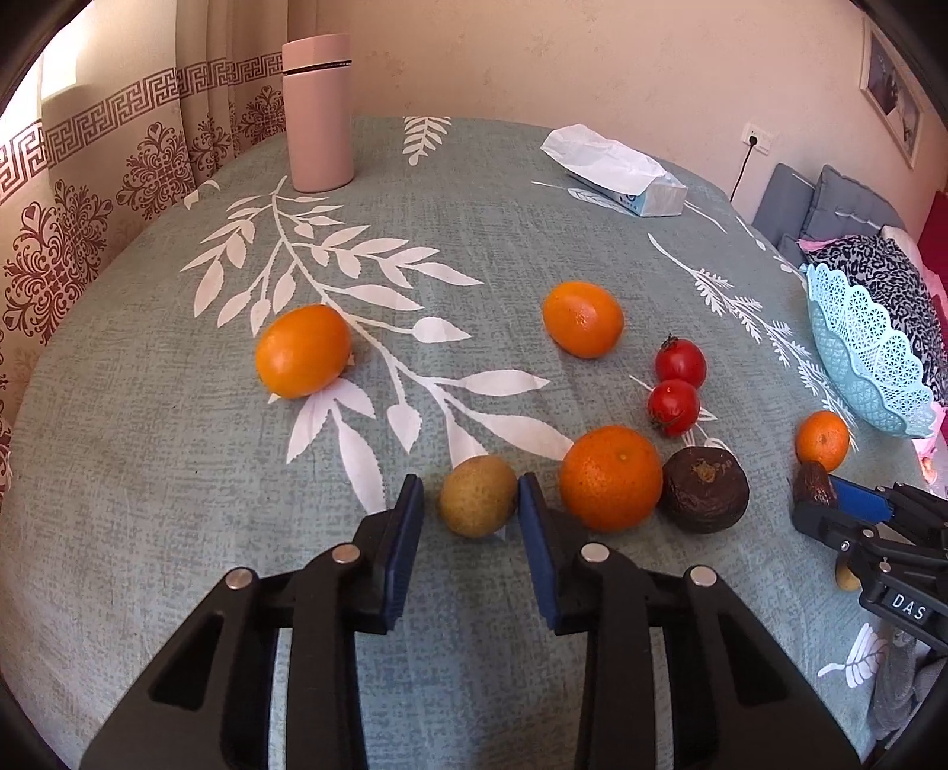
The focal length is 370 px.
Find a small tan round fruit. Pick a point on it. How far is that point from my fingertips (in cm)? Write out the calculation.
Where the fingertips would meet: at (468, 486), depth ≈ 13.1 cm
Small tan round fruit: at (477, 495), depth ≈ 11.2 cm
Ahead = object depth - fingertip depth = 11.2 - 13.1 = -1.9 cm
Right of the fingertips ≈ 0.3 cm
Down from the fingertips ≈ -0.2 cm
Total distance = √(ahead² + right² + down²) = √((-1.9)² + 0.3² + (-0.2)²) = 1.9 cm
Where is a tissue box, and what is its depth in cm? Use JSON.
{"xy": [628, 178], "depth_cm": 29.1}
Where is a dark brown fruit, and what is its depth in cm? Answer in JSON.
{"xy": [705, 490], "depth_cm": 11.7}
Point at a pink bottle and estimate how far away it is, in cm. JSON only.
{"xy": [317, 113], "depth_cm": 23.3}
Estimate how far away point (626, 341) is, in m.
0.198
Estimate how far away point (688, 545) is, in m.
0.122
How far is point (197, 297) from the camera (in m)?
0.178
